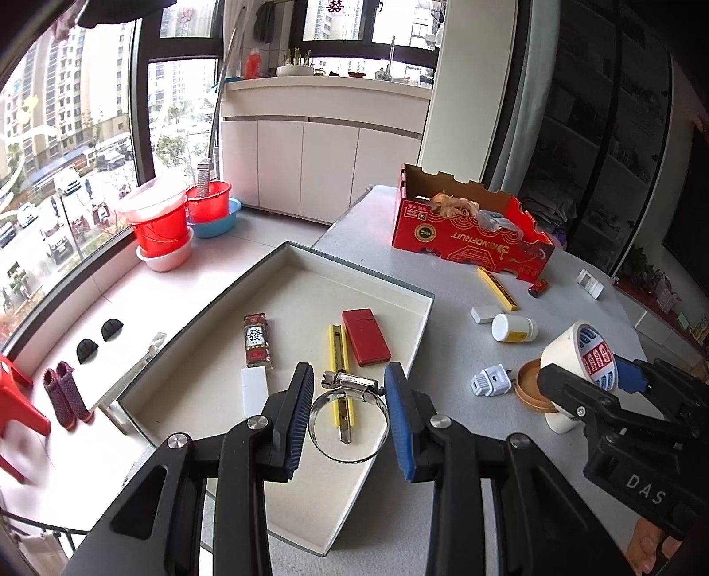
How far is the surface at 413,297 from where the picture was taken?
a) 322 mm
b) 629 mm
a
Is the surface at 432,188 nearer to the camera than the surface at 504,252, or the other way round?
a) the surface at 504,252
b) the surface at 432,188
a
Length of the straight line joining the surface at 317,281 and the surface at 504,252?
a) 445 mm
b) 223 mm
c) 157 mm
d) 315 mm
d
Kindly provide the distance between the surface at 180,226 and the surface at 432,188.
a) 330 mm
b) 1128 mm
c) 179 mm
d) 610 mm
b
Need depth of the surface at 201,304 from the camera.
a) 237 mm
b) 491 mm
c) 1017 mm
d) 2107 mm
c
